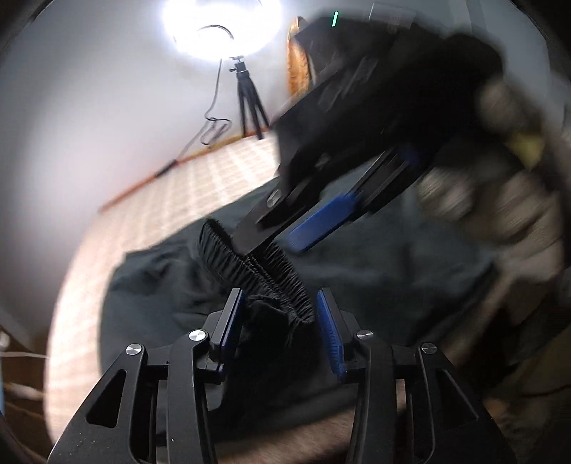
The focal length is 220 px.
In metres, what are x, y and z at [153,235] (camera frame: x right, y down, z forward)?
(-0.189, -0.001, 0.285)

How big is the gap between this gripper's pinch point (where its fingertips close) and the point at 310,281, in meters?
0.04

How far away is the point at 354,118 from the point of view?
0.06 meters

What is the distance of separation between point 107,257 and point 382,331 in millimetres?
390

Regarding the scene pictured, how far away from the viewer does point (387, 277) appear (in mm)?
157

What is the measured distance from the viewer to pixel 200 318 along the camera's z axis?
16.3 centimetres

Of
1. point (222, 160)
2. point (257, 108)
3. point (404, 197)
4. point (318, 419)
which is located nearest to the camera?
point (318, 419)

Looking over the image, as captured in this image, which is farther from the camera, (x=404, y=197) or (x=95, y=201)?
(x=95, y=201)

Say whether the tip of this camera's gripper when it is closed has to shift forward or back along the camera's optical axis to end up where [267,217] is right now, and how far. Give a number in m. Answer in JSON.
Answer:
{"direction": "back", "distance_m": 0.020}

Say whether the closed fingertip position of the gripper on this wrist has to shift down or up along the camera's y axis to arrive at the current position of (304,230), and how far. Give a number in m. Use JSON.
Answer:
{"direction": "up", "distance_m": 0.039}

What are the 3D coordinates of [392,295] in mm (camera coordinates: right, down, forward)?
(83, 44, 145)

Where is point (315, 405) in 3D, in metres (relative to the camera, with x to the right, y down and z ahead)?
(0.021, 0.105, 0.105)

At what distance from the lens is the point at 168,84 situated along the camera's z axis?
1.303 feet

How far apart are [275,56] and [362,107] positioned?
0.60 metres

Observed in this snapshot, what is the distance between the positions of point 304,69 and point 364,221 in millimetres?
510

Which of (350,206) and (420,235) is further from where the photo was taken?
(420,235)

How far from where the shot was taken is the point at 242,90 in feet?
1.42

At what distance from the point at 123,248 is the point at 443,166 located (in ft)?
1.28

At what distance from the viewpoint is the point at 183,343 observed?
6.6cm

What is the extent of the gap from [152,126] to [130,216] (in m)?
0.26

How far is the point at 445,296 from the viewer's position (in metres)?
0.13

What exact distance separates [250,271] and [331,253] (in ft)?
0.26

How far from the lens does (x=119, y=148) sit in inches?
17.13

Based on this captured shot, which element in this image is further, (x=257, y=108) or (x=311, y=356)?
(x=257, y=108)

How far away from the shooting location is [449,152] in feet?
0.24

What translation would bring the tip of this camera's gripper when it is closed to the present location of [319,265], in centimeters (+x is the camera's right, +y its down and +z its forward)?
(3.2, -1.1, 4.8)

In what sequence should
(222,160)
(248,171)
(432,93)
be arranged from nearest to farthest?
(432,93) → (248,171) → (222,160)
